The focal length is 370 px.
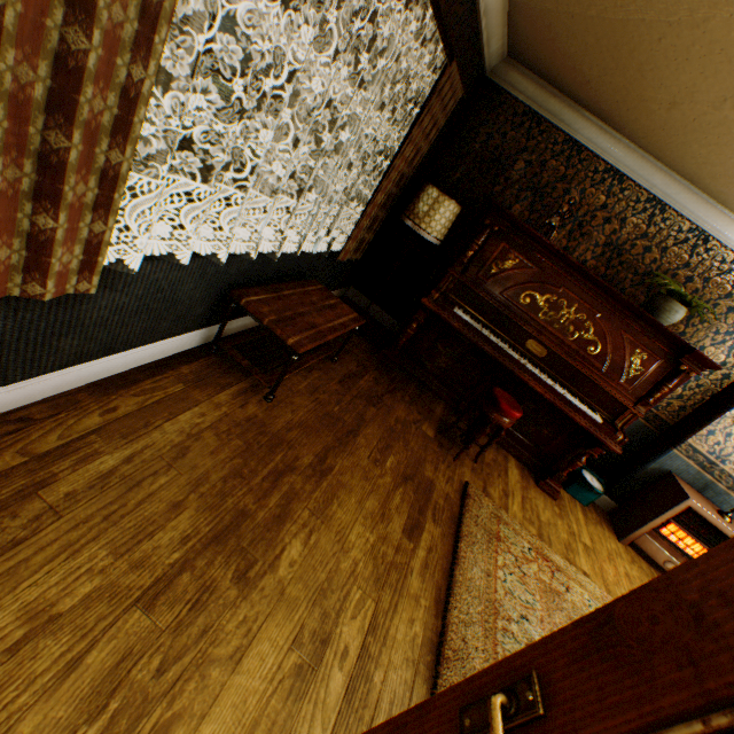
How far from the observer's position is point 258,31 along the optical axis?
1631mm

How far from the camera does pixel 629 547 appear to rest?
14.1 feet

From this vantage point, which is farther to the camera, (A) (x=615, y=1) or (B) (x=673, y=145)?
(B) (x=673, y=145)

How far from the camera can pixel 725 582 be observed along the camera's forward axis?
0.57 meters

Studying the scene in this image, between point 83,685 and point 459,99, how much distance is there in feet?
15.4

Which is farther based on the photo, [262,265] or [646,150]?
[646,150]

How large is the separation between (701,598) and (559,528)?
3.67 metres

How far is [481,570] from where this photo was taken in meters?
2.58

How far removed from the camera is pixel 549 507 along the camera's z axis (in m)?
3.95

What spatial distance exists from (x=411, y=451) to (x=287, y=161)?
2434 millimetres

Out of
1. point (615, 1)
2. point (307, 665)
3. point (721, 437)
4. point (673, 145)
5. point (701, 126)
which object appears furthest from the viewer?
point (721, 437)

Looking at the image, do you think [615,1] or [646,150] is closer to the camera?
[615,1]

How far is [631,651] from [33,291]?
1936 mm

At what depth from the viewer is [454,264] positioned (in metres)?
3.88

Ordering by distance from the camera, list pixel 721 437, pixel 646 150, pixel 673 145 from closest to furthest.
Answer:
pixel 673 145 < pixel 646 150 < pixel 721 437

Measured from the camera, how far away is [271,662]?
60.4 inches

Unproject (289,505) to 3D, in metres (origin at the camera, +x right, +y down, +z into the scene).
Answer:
(-0.45, 0.81, 2.16)

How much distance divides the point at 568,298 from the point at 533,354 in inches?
25.6

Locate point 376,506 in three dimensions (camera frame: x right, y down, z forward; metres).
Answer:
(0.07, 0.96, 2.54)

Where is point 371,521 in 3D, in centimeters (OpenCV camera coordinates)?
(3, 101, 241)

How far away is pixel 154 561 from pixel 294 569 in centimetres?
66

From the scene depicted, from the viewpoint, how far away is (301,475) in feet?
7.79

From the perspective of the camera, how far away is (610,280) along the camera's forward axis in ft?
13.9
